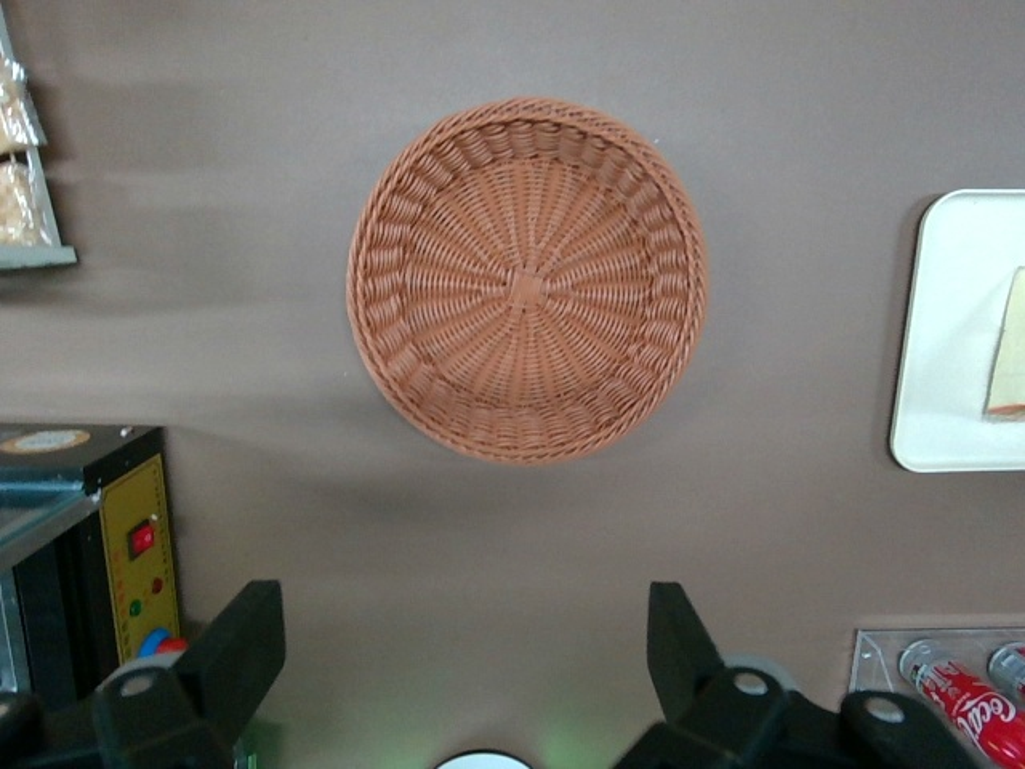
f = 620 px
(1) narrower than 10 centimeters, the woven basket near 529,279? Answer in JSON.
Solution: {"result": false}
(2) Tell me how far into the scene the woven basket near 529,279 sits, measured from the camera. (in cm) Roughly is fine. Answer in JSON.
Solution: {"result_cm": 54}
